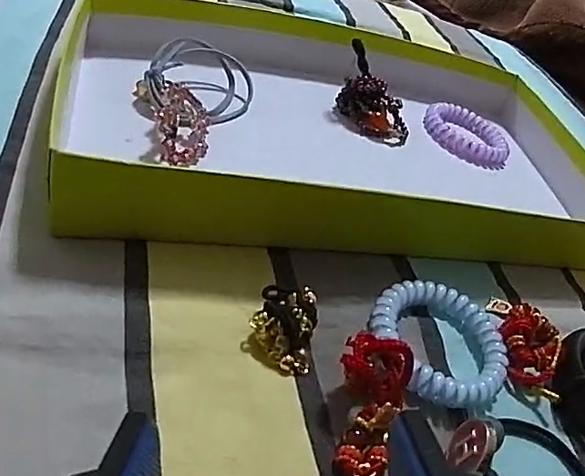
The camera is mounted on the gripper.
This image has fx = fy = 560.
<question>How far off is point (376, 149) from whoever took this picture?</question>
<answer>~27.6 centimeters.</answer>
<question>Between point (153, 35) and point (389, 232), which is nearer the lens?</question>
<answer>Point (389, 232).</answer>
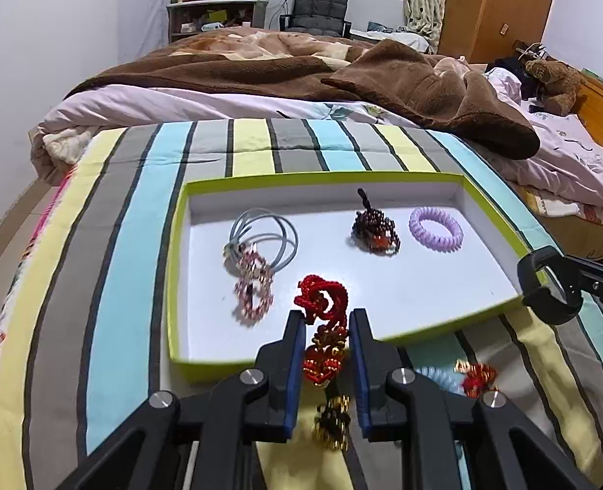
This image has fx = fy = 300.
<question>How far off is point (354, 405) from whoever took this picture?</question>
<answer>~15.4 centimeters.</answer>
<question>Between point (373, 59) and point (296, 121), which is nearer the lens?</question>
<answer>Point (296, 121).</answer>
